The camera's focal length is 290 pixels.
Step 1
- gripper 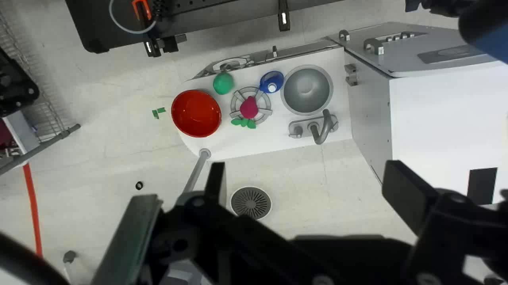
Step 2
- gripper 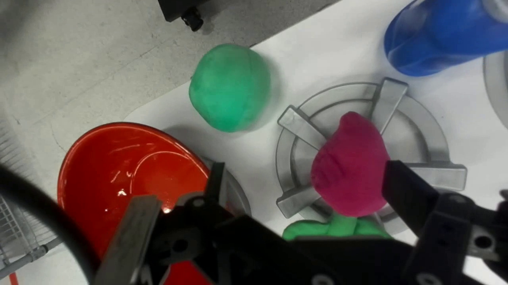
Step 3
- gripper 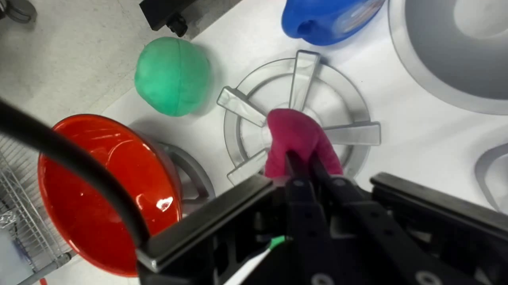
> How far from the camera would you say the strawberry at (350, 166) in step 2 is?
Its depth is about 19 centimetres.
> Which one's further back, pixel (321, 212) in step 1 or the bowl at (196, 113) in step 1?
The farther one is pixel (321, 212) in step 1.
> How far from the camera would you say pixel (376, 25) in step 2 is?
It's roughly 22 centimetres from the lens.
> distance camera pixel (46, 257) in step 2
115 centimetres or so.
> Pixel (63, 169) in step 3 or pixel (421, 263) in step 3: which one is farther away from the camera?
Pixel (63, 169) in step 3, it's more distant.
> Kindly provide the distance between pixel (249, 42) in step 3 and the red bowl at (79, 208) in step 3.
Best guess: 25 centimetres.
